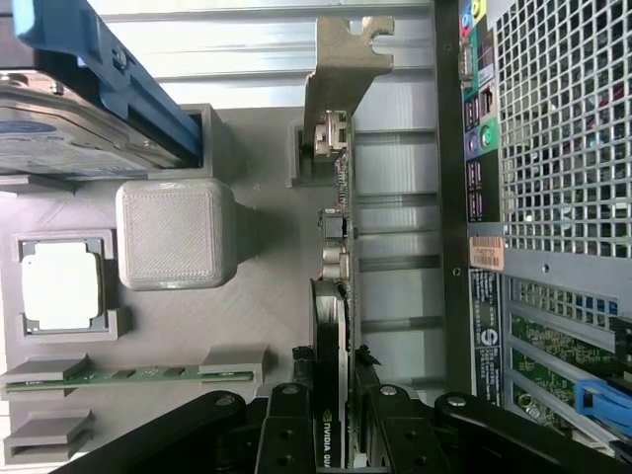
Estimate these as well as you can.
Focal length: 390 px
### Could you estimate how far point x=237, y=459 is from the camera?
About 9 cm.

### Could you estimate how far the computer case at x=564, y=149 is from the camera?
About 15 cm.

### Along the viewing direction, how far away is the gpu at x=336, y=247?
About 15 cm.

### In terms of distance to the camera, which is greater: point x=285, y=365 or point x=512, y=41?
Point x=285, y=365.

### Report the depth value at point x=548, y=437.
About 8 cm.

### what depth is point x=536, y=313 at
About 20 cm.

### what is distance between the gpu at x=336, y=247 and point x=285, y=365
About 12 cm.

